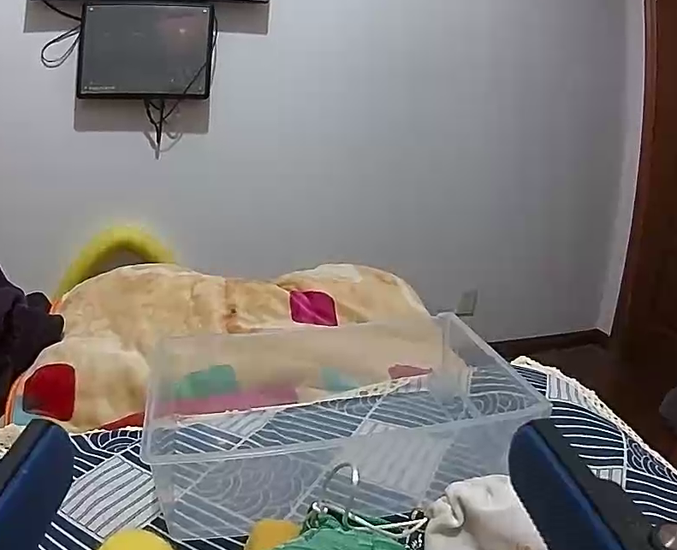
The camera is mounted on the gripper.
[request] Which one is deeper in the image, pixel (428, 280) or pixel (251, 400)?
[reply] pixel (428, 280)
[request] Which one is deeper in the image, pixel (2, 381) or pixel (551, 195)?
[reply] pixel (551, 195)
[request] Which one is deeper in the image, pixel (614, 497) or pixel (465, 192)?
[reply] pixel (465, 192)
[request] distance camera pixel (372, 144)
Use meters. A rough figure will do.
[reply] 1.8
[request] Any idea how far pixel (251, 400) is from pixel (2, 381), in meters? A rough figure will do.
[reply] 0.4
